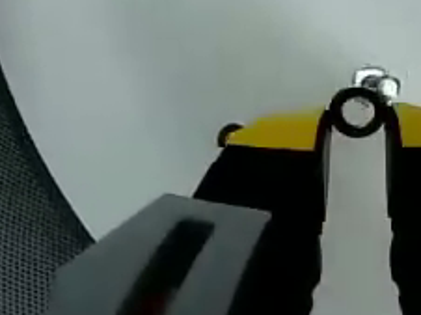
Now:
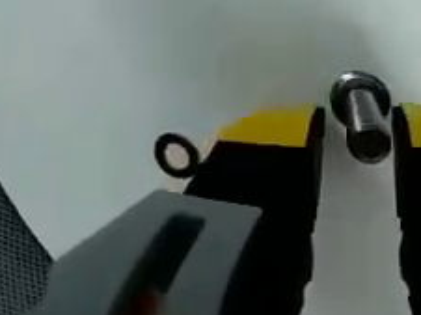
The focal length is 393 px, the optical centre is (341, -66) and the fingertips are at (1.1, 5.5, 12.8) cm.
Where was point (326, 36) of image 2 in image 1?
[348, 59]
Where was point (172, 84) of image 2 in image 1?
[226, 96]
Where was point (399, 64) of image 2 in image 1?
[403, 71]
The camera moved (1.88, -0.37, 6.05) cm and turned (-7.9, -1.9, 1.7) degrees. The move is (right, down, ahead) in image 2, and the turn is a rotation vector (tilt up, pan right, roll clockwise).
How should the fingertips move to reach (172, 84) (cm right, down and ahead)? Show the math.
Same point in image 1: (226, 96)
Lens distortion: too large to triangulate
Depth ~ 13.5 cm
Right of the camera ~ -6.6 cm
Down from the camera ~ 5.9 cm
Offset = (right, down, depth) - fingertips = (-6.6, 5.9, 13.5) - (1.1, 5.5, 12.8) = (-7.7, 0.4, 0.7) cm
Would the fingertips close on that exact spot? no
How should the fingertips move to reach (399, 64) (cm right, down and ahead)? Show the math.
Same point in image 1: (403, 71)
Lens distortion: too large to triangulate
Depth ~ 13.8 cm
Right of the camera ~ 2.1 cm
Down from the camera ~ 4.8 cm
Offset = (right, down, depth) - fingertips = (2.1, 4.8, 13.8) - (1.1, 5.5, 12.8) = (1.0, -0.7, 1.0) cm
Would the fingertips close on that exact spot? maybe
